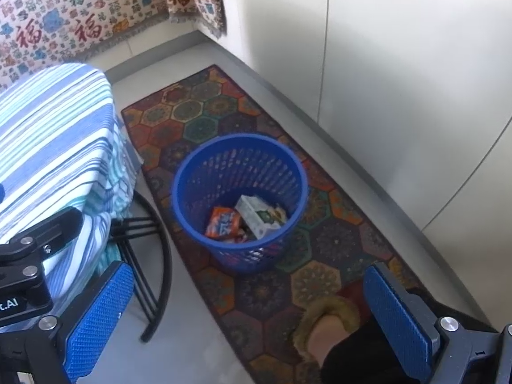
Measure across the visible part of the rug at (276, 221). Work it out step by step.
Physical size ≈ 47.9 cm
Opposite edges: (194, 281), (333, 181)
Size in the image = √((333 − 194)² + (281 − 181)²) = 171 px
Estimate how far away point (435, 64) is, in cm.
31.2
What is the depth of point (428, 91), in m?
0.351
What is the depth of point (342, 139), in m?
0.653
